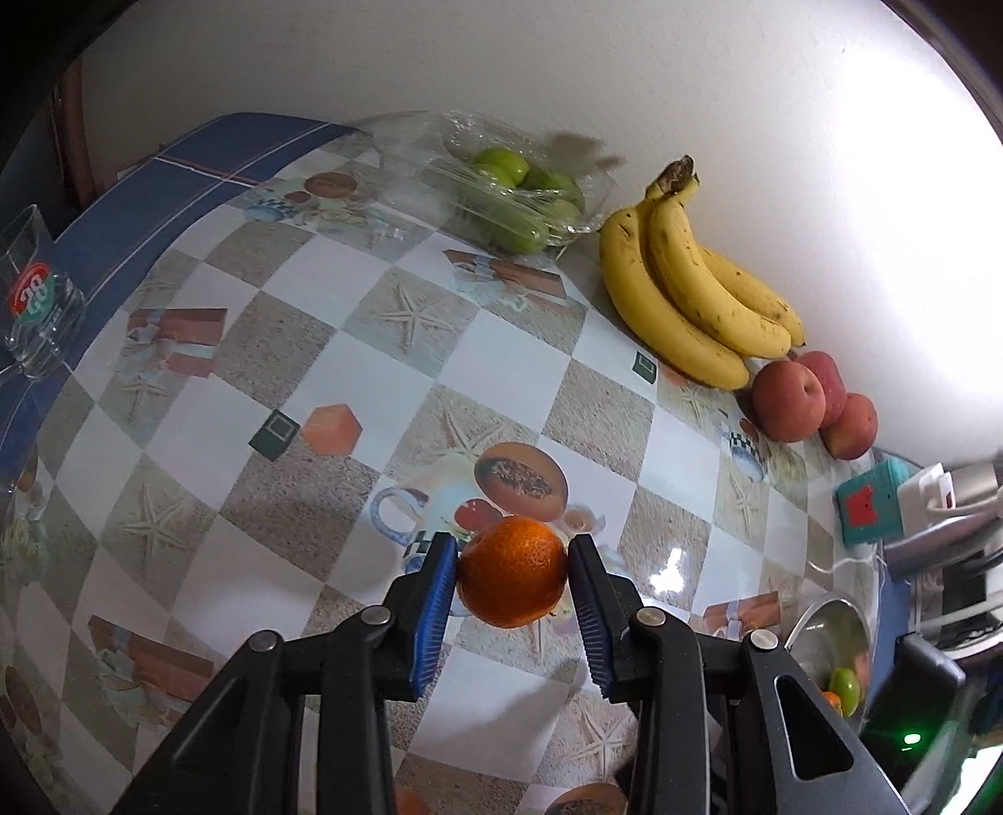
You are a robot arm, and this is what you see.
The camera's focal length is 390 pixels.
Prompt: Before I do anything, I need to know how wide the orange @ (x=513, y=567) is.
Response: 3.8 cm.

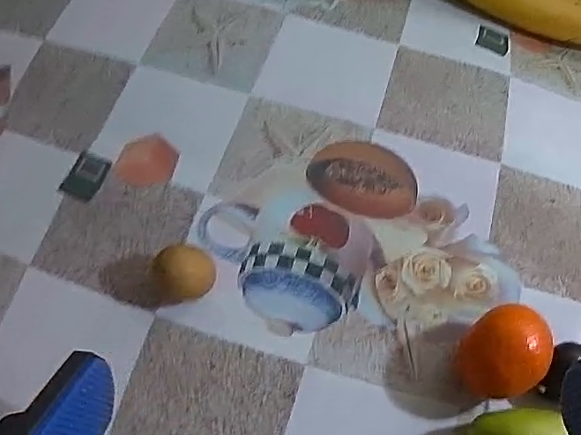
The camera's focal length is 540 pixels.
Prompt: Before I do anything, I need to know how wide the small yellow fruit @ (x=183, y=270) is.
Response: 2.6 cm.

